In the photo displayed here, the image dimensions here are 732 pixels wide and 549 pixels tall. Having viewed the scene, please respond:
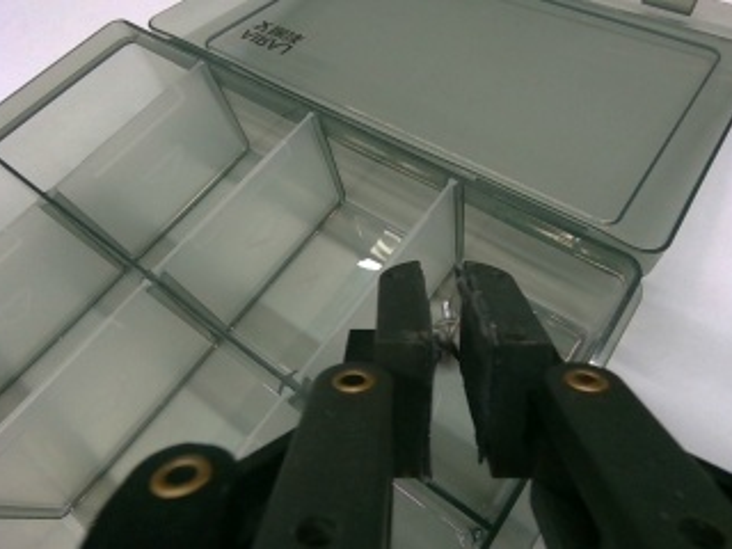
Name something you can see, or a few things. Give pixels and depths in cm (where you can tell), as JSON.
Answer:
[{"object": "lid", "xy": [511, 104], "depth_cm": 18.4}, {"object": "thin divider", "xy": [433, 236]}]

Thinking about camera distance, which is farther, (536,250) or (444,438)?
(536,250)

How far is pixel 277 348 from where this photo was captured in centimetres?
15.6

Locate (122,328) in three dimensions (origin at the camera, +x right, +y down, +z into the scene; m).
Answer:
(-0.059, 0.013, 0.126)

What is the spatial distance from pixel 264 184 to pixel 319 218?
1.30 inches

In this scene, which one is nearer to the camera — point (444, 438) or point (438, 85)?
point (444, 438)

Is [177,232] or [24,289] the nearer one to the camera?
[24,289]

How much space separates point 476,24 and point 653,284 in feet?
0.440

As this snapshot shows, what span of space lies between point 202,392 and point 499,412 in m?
0.106

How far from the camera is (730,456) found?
12.0cm

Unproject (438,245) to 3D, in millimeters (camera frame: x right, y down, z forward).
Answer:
(20, -8, 136)

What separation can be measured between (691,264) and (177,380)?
0.527ft

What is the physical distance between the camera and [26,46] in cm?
26.4

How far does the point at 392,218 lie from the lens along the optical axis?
172 mm

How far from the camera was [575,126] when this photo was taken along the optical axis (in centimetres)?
17.4

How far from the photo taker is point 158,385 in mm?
147

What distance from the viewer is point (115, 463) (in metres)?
0.147

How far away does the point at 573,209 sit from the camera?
15.6 cm
